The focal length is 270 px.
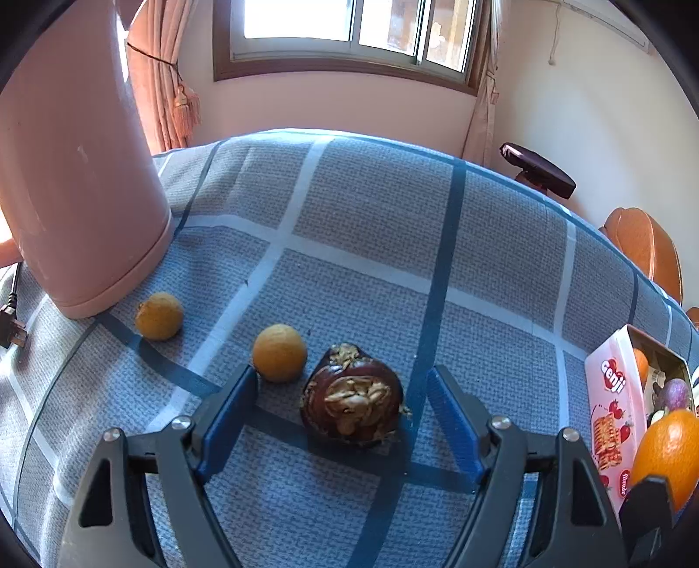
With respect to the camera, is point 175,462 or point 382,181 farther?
point 382,181

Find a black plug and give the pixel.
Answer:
(11, 328)

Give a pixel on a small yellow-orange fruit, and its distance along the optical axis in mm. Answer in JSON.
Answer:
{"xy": [279, 353], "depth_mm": 111}

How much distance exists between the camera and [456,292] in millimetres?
154

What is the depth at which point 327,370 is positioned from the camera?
0.104m

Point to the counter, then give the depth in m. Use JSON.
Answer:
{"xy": [371, 209], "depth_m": 0.165}

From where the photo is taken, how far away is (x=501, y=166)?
5.902ft

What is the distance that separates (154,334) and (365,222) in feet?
0.465

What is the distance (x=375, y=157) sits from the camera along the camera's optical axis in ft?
0.560

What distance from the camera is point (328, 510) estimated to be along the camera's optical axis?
84 millimetres

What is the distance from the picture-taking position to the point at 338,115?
96.5cm

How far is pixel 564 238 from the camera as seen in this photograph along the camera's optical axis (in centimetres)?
14.8

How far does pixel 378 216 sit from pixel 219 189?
0.127 meters

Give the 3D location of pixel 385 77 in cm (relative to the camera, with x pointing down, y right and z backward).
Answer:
(-105.4, 21.1, -93.9)

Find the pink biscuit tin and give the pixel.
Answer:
(612, 393)

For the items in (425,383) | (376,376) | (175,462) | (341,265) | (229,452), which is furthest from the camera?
(341,265)

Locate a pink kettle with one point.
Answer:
(83, 174)

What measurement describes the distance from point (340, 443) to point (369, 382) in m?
0.034

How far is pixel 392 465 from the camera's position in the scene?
9.9cm

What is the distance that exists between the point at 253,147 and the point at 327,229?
0.332 ft

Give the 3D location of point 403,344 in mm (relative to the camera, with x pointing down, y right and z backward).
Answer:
(24, 33, -139)

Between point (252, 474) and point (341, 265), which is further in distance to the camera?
point (341, 265)
